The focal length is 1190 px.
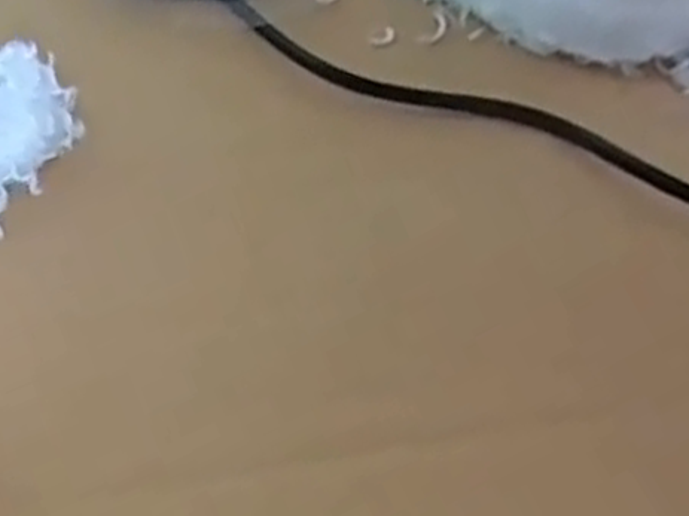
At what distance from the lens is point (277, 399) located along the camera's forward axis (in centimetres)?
31.0

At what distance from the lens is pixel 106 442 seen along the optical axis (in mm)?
299

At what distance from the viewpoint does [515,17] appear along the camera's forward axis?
0.388m

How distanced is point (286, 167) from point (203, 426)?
0.292 ft

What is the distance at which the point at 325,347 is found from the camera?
1.052 feet

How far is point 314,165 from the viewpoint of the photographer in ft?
1.169

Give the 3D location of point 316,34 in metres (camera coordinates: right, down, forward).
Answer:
(-0.009, -0.072, 0.386)

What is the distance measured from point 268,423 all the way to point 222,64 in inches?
5.01

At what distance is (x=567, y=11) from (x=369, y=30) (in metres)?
0.061

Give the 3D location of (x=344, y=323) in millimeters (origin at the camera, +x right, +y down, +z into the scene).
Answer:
(0, 17, 324)

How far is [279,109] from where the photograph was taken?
367mm

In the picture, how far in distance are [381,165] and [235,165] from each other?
1.70 inches

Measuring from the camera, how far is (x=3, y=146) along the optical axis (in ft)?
1.077

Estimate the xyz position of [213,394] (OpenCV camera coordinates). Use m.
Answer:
(-0.034, 0.036, 0.313)

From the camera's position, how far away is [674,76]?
0.396 meters

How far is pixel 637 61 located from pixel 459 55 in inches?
2.11

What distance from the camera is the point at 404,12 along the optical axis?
0.398 metres

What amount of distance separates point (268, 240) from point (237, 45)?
0.243 ft
